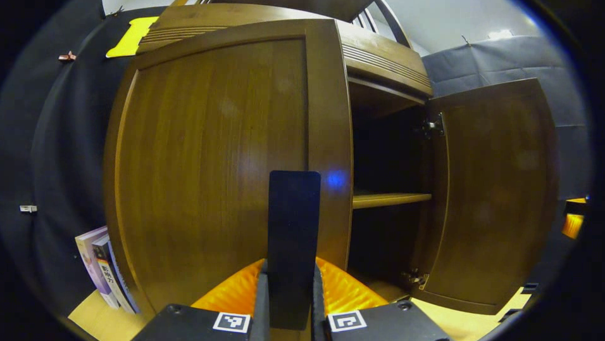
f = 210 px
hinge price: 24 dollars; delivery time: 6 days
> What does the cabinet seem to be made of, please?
It seems to be made of wood.
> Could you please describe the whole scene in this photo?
A fisheye view shows a wooden cabinet, with one door closed in the centre and another swung open on the right. A gripper with orange fingers and black-and-white square markers reaches in from the bottom edge. Dark fabric-like material covers the background, and a few books stand at the lower left.
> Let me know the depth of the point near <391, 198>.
13.6 in from the camera.
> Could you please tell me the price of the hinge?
The hinge price is 24 dollars.
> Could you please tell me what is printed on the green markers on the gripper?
The markers on the gripper are not green; they are white with black square patterns.
